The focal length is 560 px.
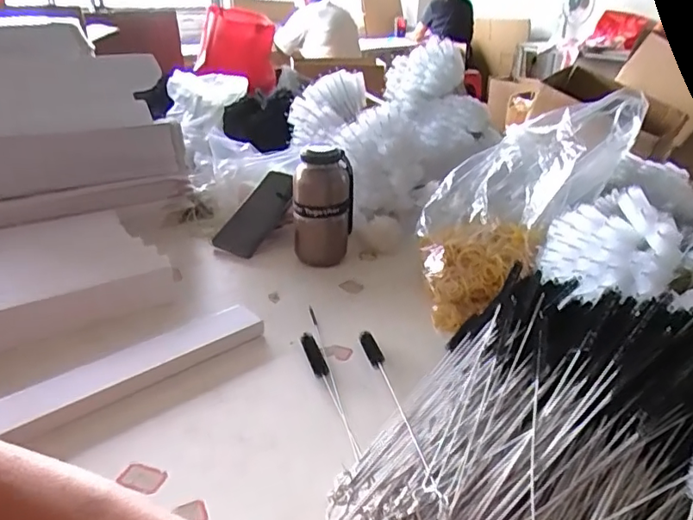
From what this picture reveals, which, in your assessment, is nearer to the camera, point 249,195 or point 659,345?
point 659,345

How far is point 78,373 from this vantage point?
518mm

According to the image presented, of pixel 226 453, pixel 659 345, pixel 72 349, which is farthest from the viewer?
pixel 72 349

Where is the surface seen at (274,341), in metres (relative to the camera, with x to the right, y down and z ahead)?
(-0.078, 0.089, 0.605)

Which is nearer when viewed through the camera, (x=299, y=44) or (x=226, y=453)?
(x=226, y=453)

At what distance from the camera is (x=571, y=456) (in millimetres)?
371

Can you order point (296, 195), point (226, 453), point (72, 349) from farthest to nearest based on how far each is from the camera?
point (296, 195) → point (72, 349) → point (226, 453)

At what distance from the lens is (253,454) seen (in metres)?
0.48

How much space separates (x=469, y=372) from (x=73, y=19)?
1.11 metres

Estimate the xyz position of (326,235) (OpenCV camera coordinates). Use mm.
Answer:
(-27, -33, 743)

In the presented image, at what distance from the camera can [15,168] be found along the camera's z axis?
0.75 metres

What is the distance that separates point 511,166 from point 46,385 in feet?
1.85

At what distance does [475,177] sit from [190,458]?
47.2 centimetres

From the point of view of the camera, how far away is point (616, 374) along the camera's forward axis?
40.6cm

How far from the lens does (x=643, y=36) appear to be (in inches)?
80.93

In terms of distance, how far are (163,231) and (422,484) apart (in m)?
0.62

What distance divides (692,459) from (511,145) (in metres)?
0.42

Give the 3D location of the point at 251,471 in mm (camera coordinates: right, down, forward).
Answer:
(-81, 179, 471)

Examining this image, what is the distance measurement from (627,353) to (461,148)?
477 millimetres

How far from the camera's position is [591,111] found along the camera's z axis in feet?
2.04

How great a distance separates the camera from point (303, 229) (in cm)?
74.2

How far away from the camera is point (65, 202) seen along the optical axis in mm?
782

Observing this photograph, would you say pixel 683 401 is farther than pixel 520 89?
No
